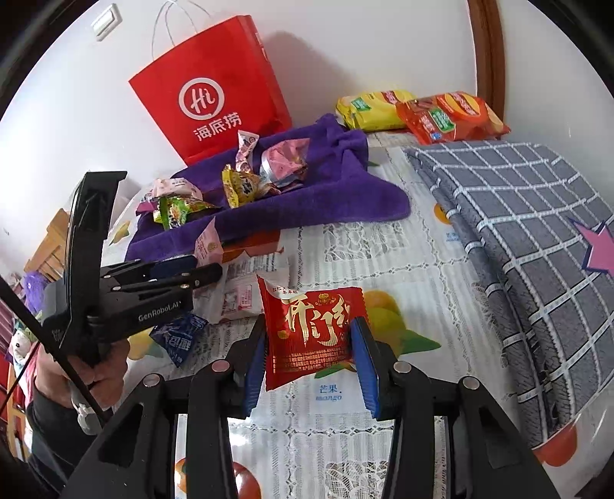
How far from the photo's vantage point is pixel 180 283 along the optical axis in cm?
16.7

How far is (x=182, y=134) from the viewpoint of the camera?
1.154 feet

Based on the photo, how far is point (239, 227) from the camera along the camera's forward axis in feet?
0.82

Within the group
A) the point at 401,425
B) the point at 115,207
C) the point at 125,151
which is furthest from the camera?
the point at 115,207

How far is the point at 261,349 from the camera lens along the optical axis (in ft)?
0.30

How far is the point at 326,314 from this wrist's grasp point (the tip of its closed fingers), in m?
0.02

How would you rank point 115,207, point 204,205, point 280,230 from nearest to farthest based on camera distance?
point 280,230
point 204,205
point 115,207

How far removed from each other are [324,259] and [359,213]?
0.06 meters

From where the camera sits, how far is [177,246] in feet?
0.84

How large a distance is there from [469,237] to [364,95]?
0.34 metres

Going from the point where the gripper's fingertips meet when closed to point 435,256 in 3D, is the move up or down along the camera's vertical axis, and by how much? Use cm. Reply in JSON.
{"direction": "up", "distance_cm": 4.1}

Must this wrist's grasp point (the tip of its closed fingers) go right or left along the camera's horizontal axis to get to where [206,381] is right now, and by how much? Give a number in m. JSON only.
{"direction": "left", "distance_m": 0.036}

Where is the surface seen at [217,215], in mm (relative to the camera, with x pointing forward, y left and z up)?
(243, 105, 51)

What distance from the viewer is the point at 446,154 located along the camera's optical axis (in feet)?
0.73

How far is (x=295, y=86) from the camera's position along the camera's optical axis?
39.3 centimetres

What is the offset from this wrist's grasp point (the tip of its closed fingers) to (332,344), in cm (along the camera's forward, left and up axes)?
(-1.9, -0.9, -0.4)

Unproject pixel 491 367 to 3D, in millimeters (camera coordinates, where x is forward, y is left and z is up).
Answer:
(114, -122, -72)

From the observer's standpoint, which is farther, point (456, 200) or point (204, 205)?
point (204, 205)

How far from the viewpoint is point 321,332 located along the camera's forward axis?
0.11 meters

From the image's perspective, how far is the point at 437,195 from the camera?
0.21 meters

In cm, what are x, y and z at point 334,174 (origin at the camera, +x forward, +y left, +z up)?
(28.9, -3.0, 11.2)

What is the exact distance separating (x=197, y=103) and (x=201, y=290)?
318mm

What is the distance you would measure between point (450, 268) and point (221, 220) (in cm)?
23.1

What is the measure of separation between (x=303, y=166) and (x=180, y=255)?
7.41 inches

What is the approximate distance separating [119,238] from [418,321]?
0.56 meters

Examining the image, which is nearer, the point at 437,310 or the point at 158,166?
the point at 437,310

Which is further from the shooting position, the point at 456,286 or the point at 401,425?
the point at 456,286
